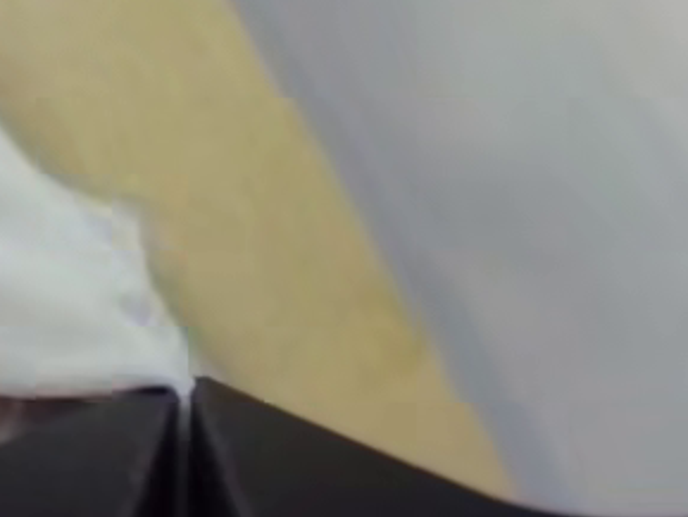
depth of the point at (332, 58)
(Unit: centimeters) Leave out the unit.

43

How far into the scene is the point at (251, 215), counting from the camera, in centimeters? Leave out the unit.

31

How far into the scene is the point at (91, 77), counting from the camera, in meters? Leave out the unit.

0.30

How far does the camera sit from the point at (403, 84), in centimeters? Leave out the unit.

40

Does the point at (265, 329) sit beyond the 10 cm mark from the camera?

Yes

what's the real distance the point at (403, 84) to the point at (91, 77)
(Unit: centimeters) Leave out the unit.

17

